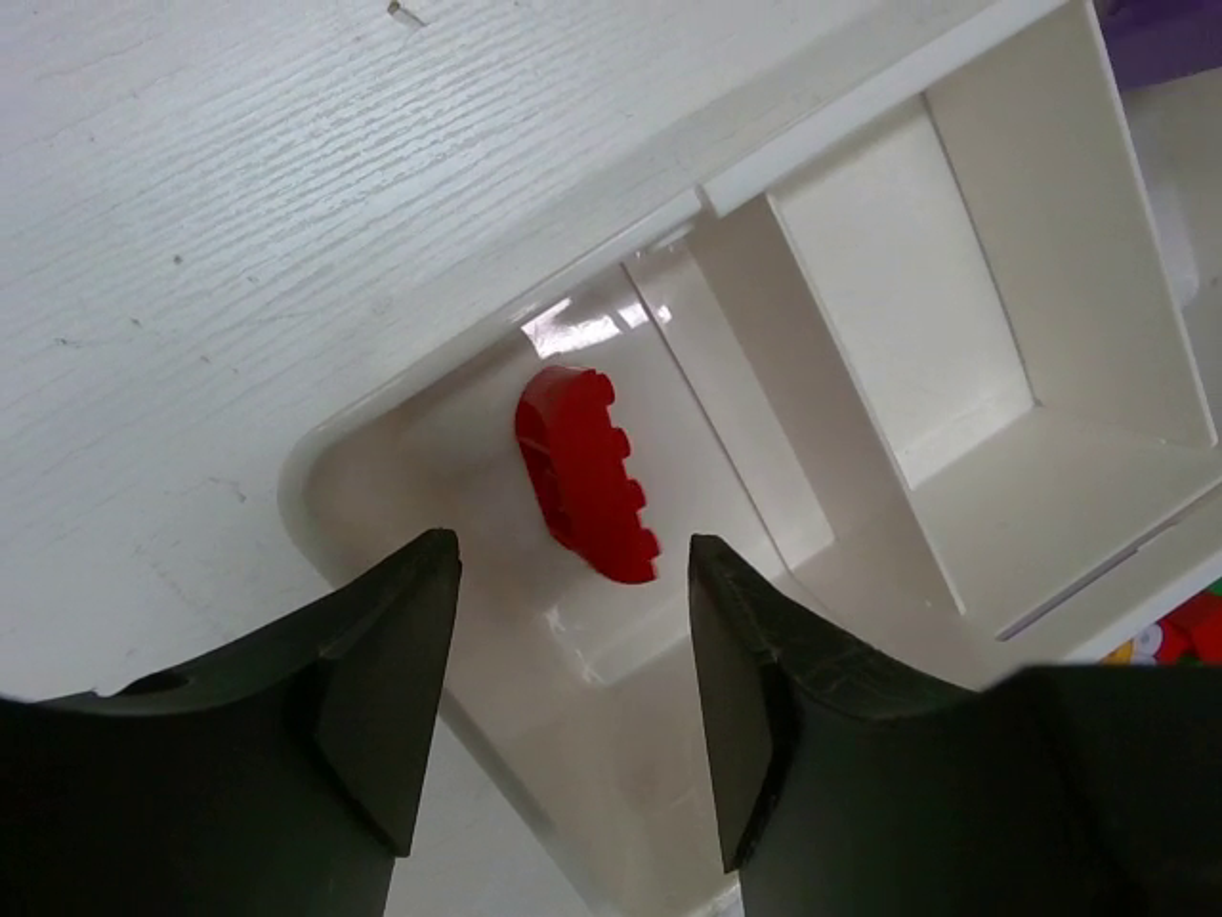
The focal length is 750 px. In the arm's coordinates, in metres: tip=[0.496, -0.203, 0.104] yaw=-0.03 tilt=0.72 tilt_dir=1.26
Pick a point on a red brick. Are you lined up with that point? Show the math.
Red brick: at (583, 474)
Spot straight below the gripper: (515, 466)
Offset right in the image ≈ 0.013 m
Offset up in the image ≈ 0.003 m
Image right, in the arm's axes = (cos(yaw), sin(yaw)) = (cos(-0.03), sin(-0.03)) = (1.000, -0.030)
Image up, in the arm's axes = (-sin(yaw), cos(yaw)) = (0.030, 1.000)
Move = offset right · image right + offset up · image up = 0.013 · (1.000, -0.030) + 0.003 · (0.030, 1.000) = (0.013, 0.003) m
Target = tip + move = (0.496, -0.203) + (0.013, 0.003) = (0.509, -0.200) m
Distance to move = √(0.013² + 0.003²) = 0.013 m
Lined up (within 0.02 m)? 0.013 < 0.02, so yes
